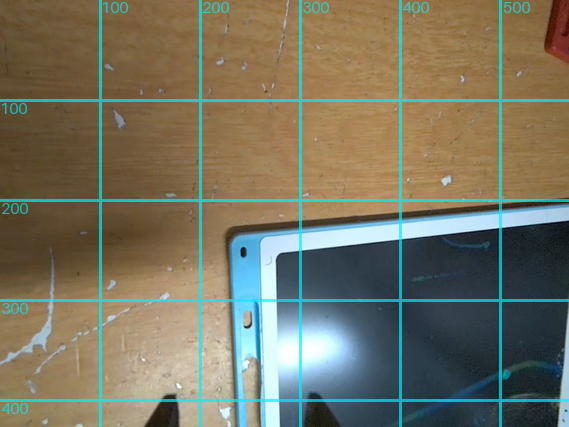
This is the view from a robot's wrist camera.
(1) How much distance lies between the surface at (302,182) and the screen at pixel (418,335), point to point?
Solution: ~12.1 centimetres
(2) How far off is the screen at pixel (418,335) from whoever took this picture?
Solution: ~21.3 centimetres
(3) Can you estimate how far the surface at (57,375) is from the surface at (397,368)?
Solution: ~19.2 centimetres
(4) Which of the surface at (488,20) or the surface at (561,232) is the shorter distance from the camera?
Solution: The surface at (488,20)
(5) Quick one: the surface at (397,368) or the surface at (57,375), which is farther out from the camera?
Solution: The surface at (397,368)
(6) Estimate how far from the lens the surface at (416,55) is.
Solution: ~19.9 centimetres
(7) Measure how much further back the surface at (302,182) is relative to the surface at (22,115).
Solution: ~5.7 centimetres
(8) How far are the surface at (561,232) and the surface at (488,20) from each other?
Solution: ~14.8 centimetres
